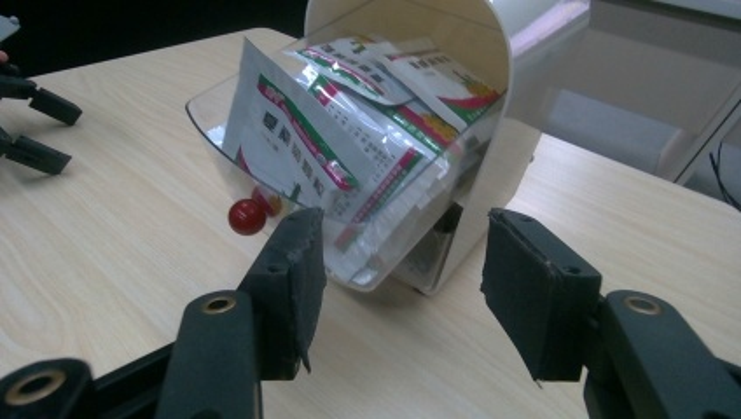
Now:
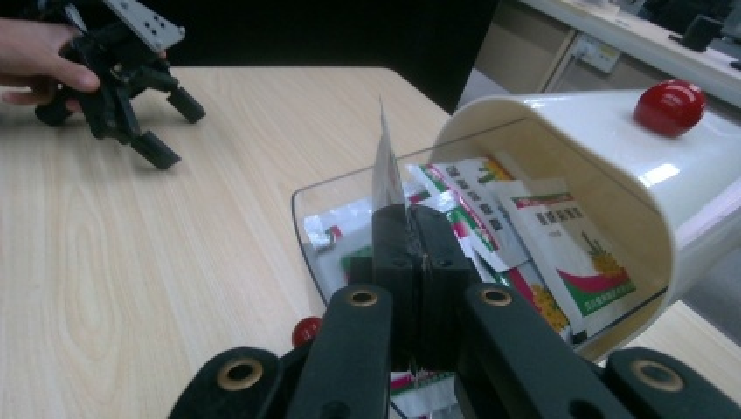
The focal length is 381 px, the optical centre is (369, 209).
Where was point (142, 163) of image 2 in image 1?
[28, 173]
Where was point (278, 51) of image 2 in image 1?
[144, 49]
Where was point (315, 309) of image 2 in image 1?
[261, 243]
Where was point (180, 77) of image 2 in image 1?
[38, 82]
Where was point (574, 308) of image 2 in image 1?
[459, 120]
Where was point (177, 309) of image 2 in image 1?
[123, 285]
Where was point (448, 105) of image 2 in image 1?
hidden
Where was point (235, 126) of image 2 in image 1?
[120, 116]
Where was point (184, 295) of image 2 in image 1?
[125, 272]
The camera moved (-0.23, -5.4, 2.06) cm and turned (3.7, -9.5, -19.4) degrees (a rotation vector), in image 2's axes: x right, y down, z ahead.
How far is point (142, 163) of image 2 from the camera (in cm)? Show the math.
Match in image 1: (28, 173)
Lens distortion: small
Corrected for the turn = (28, 173) rotated by (-3.7, 9.5, 19.4) degrees = (152, 113)
Parallax in y = 113 − 163 = -50 px
Pixels from centre = 113 − 209 = -96 px
Depth = (focal length × move down − pixels from centre × move ahead) / parallax = (381 × (-5.4) − (-96) × 2.06) / (-50) = (-2057.4 − (-197.76)) / (-50) = -1859.64 / (-50) = 37.2 cm
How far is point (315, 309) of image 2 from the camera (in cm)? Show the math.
Match in image 1: (261, 243)
Lens distortion: small
Corrected for the turn = (261, 243) rotated by (-3.7, 9.5, 19.4) degrees = (316, 240)
Parallax in y = 240 − 309 = -69 px
Pixels from centre = 240 − 209 = 31 px
Depth = (focal length × move down − pixels from centre × move ahead) / parallax = (381 × (-5.4) − 31 × 2.06) / (-69) = (-2057.4 − 63.86) / (-69) = -2121.26 / (-69) = 30.7 cm
